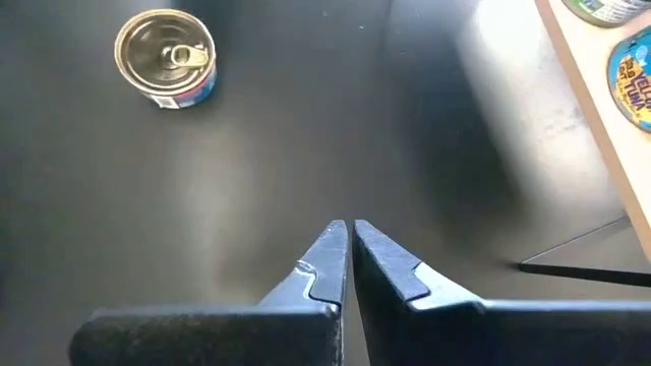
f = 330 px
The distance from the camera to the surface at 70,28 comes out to 34 cm.
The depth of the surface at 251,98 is 36 cm.
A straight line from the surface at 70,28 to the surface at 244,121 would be 20 cm long.
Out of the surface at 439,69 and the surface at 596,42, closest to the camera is the surface at 596,42.
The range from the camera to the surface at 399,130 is 38 cm.
